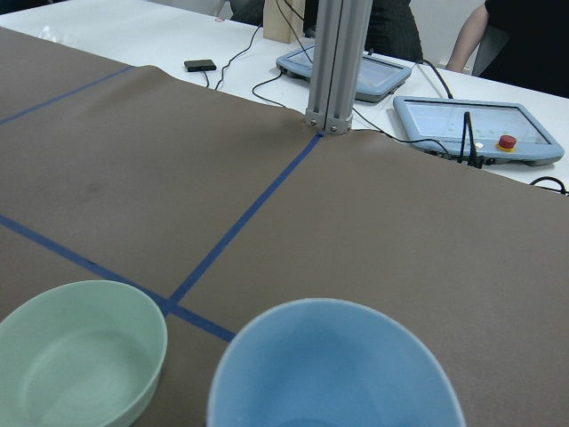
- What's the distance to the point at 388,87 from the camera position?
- 94.8 cm.
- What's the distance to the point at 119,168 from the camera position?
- 51.6 cm.
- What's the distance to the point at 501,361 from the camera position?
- 34.0 cm.
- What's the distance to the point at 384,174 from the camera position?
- 54.1 cm.
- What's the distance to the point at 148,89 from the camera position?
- 69.8 cm.
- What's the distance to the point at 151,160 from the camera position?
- 53.4 cm.
